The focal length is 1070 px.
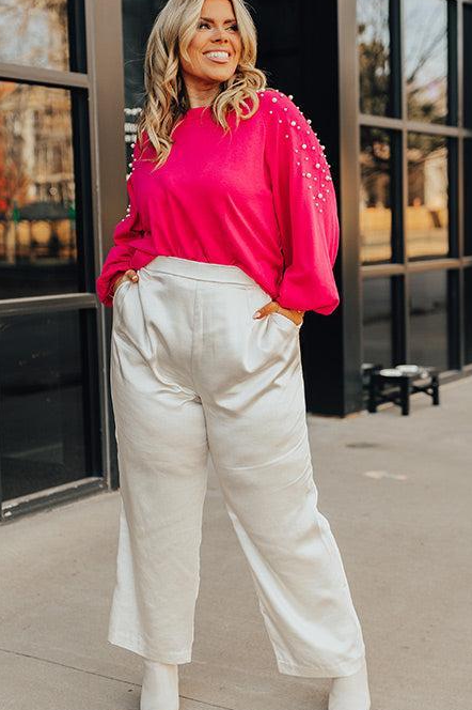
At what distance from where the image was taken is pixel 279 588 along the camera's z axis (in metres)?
2.91

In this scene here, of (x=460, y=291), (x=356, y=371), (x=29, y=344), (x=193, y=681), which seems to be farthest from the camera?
(x=460, y=291)

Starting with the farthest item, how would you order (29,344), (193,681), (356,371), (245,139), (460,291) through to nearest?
(460,291) > (356,371) > (29,344) > (193,681) > (245,139)

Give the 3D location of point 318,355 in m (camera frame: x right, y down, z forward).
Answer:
(0.60, 0.00, 7.81)

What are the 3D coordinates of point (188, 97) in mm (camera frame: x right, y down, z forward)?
(-130, -705, 2945)

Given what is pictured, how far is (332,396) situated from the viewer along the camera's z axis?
7731 millimetres

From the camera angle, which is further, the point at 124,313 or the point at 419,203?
the point at 419,203

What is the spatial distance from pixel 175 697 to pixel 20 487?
2247mm

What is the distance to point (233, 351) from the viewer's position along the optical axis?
9.10 feet

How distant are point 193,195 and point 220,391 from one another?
1.69ft

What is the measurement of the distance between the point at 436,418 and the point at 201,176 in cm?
528

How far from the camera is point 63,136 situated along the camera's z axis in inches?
212

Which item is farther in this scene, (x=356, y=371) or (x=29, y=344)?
(x=356, y=371)

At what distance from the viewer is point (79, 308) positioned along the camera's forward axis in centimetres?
539

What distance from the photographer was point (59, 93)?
17.5 ft

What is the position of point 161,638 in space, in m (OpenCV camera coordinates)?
(-0.21, 0.79, 2.99)

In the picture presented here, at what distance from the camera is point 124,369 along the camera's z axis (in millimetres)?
2893

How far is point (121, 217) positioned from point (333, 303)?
115 inches

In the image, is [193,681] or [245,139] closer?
[245,139]

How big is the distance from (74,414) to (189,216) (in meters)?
2.82

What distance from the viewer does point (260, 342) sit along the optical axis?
9.21 ft

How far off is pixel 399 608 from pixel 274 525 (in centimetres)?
123

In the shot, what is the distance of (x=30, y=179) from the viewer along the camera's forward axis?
17.4ft
